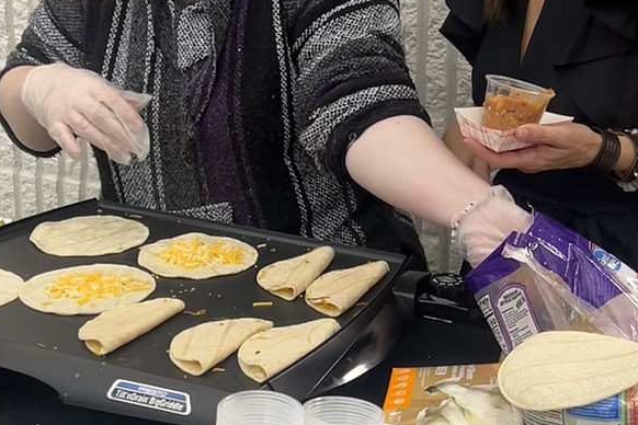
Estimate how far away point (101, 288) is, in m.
1.574
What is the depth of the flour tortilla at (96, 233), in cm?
178.3
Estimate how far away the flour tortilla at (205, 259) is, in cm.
168.8
